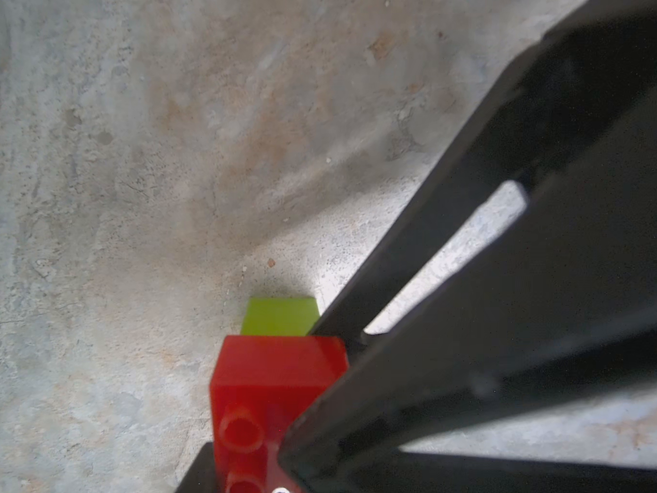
real distance pixel 370,230 to pixel 289,106: 0.054 metres
pixel 266,128 z distance from camera: 0.121 metres
pixel 72,254 camera distance: 0.120 metres
depth at pixel 370,230: 0.137 metres
pixel 323,47 z distance from camera: 0.118 metres
camera range to pixel 289,106: 0.121 metres
measured depth of pixel 47,251: 0.118 metres
lens-to-pixel 271,266 distance: 0.134 metres
